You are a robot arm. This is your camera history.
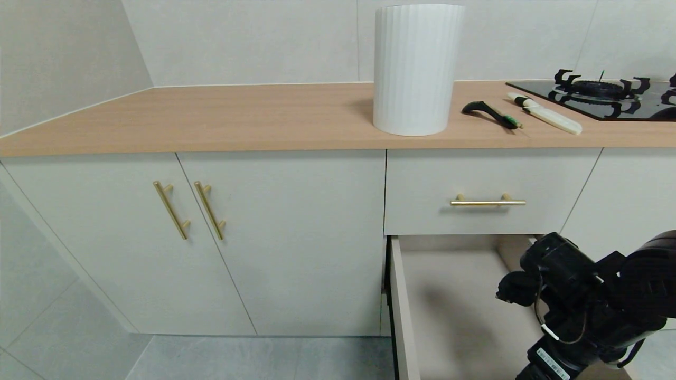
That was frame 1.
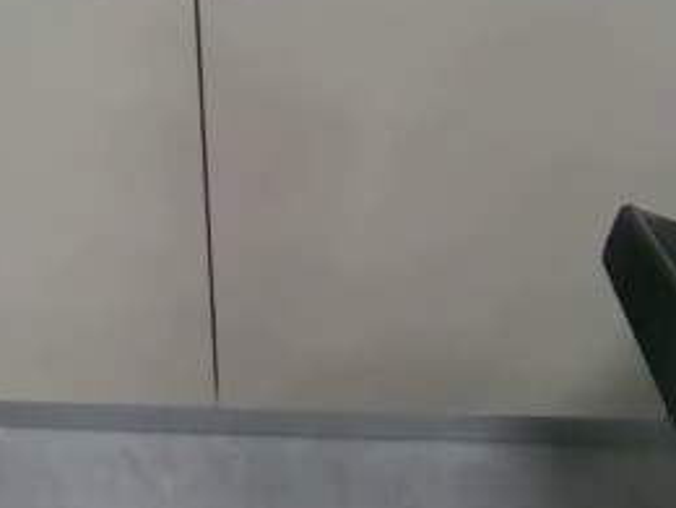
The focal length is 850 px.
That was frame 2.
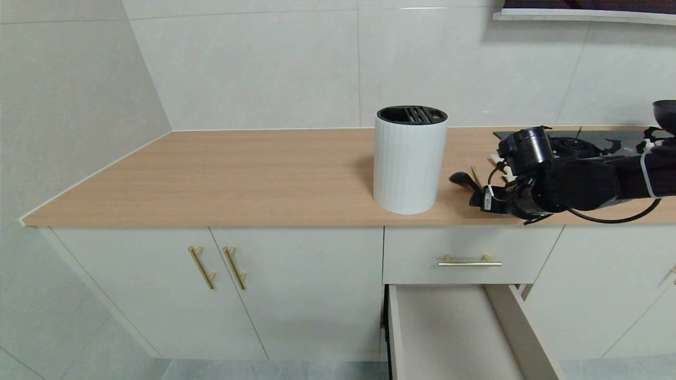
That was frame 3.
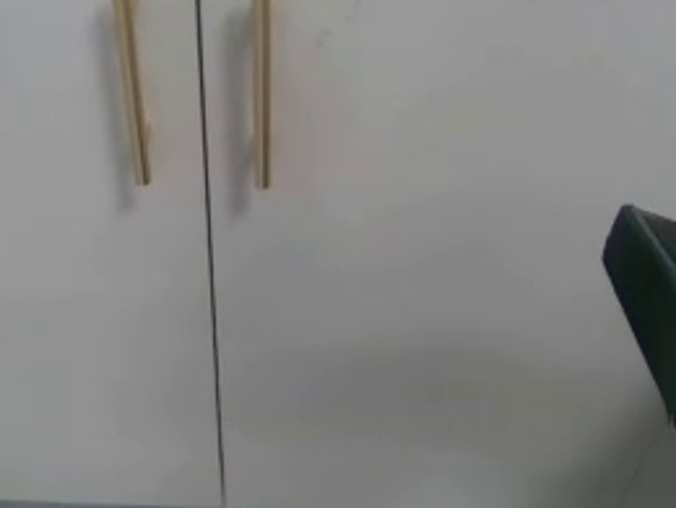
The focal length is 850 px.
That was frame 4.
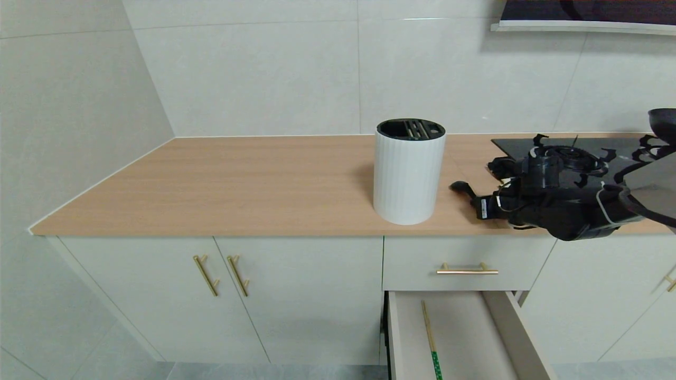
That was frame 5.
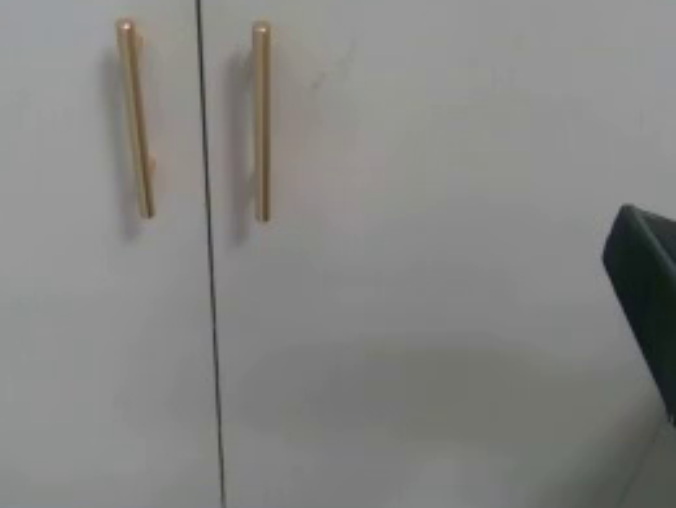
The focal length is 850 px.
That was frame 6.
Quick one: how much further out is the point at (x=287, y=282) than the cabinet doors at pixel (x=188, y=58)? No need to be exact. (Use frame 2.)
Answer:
13 cm
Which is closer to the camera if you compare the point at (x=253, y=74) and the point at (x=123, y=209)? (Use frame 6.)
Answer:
the point at (x=253, y=74)
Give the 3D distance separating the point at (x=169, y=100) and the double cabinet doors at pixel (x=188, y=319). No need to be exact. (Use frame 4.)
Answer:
21 cm
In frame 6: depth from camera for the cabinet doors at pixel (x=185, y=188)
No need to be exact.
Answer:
59 cm
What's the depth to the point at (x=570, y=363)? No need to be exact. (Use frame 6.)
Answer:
74 cm
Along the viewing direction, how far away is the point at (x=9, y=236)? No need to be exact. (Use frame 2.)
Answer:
61 cm
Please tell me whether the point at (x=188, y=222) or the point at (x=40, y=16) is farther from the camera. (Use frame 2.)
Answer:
the point at (x=188, y=222)
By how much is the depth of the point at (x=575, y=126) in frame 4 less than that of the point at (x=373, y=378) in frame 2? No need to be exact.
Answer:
17 cm
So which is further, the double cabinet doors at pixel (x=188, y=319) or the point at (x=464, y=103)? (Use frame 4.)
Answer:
the double cabinet doors at pixel (x=188, y=319)
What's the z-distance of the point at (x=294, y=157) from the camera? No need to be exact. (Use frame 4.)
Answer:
57 cm
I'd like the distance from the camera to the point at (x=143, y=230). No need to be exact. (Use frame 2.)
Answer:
61 cm
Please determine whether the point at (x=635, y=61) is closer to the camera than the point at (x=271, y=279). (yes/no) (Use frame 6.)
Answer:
yes
